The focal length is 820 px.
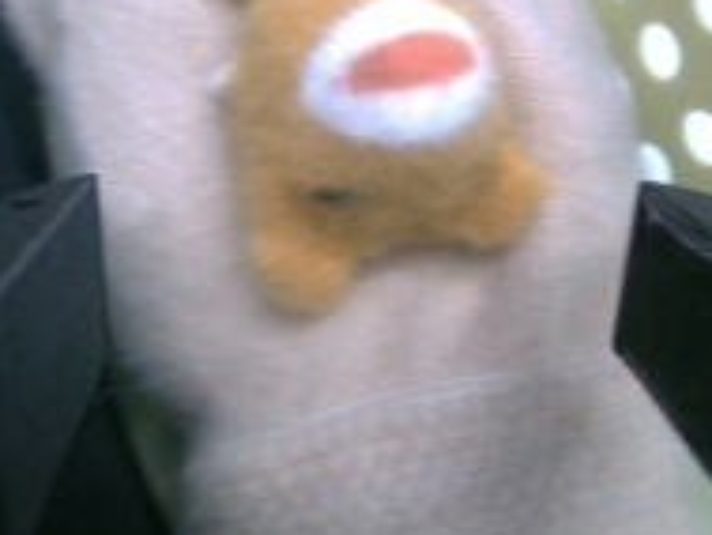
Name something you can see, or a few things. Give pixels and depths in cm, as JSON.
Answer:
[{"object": "small orange plush bunny", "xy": [363, 88], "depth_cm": 9.8}]

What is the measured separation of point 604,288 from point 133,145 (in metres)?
0.069

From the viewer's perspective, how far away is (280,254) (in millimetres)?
106

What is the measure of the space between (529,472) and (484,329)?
0.020 metres

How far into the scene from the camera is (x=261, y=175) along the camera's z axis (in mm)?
105

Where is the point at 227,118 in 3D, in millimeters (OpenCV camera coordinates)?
(-18, -20, 111)

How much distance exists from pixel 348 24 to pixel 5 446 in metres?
0.063

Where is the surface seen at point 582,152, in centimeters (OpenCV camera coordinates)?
(3.2, -1.6, 11.7)

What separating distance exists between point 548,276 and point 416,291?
0.019 metres

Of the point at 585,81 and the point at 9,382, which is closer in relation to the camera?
the point at 9,382

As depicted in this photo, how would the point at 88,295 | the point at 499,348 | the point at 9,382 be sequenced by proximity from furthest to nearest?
the point at 499,348, the point at 88,295, the point at 9,382

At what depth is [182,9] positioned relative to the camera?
11.5cm

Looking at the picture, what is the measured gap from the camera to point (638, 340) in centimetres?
9.6

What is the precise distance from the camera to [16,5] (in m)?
0.131

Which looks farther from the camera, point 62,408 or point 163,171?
point 163,171

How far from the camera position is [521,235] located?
114 millimetres

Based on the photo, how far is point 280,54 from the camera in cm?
10.3

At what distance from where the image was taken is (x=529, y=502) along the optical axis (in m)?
0.111
